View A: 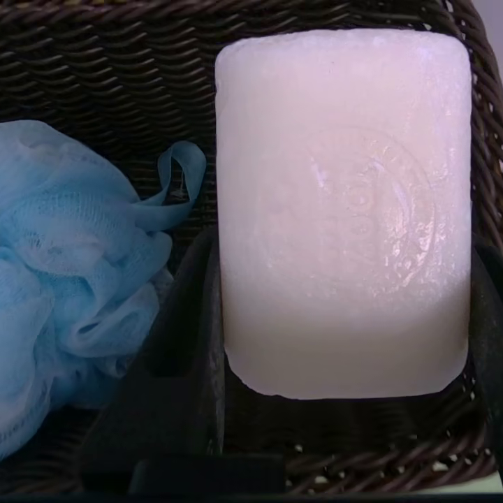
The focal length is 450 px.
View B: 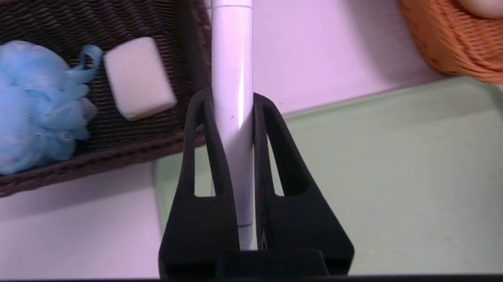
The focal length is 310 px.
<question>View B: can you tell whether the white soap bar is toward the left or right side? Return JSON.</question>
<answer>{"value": "left"}</answer>
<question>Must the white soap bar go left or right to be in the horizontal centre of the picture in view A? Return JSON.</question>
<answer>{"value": "left"}</answer>
